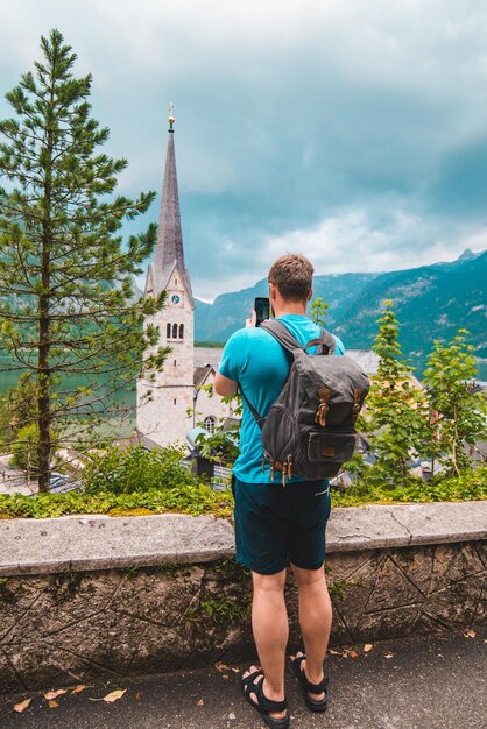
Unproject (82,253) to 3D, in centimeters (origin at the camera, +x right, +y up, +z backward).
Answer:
(-267, 184, -706)

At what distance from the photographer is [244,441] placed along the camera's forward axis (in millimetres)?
1785

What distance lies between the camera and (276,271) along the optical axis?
68.7 inches

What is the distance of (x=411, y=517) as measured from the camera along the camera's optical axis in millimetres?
2359

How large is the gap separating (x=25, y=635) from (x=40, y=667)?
176 mm

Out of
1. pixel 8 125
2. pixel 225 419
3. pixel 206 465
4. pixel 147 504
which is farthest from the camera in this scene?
pixel 8 125

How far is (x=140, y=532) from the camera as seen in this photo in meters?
2.05

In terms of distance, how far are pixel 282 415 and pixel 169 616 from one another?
1175 mm

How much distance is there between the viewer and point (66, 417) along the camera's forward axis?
744 cm

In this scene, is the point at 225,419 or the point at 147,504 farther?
the point at 225,419

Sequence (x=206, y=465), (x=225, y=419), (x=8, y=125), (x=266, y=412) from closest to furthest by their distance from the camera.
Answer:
(x=266, y=412)
(x=225, y=419)
(x=206, y=465)
(x=8, y=125)

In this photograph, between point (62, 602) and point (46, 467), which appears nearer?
point (62, 602)

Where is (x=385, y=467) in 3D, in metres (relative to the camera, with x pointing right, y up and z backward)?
(1.17, -0.86, -3.54)

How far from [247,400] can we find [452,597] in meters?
1.69

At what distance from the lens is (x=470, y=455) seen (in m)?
3.76

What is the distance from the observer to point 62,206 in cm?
719

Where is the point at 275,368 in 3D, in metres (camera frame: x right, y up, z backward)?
(0.12, -0.02, -1.62)

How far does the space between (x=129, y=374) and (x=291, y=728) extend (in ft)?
21.5

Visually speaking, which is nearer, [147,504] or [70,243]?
[147,504]

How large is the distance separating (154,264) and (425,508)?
147 ft

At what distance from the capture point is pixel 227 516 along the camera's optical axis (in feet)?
7.47

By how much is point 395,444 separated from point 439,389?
1.98 ft

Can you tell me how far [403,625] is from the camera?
2271mm
